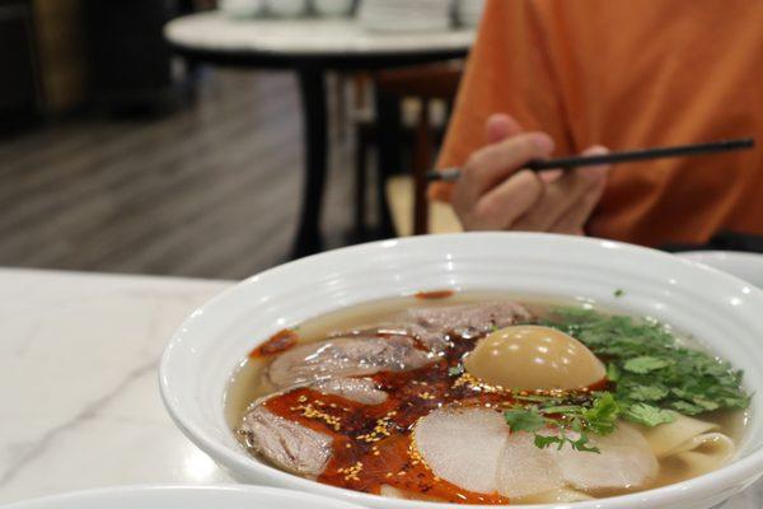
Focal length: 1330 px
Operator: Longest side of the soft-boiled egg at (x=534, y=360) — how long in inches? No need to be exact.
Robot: Maybe 2 in.
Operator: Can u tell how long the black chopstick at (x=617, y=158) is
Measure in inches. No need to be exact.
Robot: Looks like 7 in.
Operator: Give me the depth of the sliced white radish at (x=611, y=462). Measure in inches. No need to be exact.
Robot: 19 in from the camera.
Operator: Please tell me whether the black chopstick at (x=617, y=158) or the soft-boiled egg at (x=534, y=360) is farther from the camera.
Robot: That would be the black chopstick.
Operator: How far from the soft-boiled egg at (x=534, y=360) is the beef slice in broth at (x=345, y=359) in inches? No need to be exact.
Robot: Close to 3 in.
